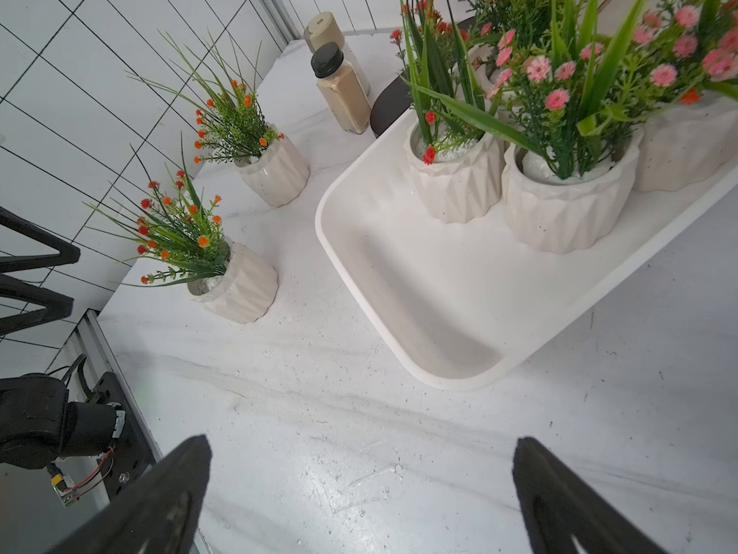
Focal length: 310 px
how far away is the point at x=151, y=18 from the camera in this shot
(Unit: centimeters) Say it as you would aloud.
fifty-seven centimetres
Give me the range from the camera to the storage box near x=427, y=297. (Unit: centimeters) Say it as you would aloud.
thirty-three centimetres
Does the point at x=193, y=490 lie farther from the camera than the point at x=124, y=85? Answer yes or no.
no
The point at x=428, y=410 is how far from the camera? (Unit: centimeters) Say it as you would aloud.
twenty-eight centimetres
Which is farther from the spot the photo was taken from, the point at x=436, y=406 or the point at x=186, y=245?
the point at x=186, y=245
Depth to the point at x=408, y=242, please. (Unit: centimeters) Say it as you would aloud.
thirty-six centimetres
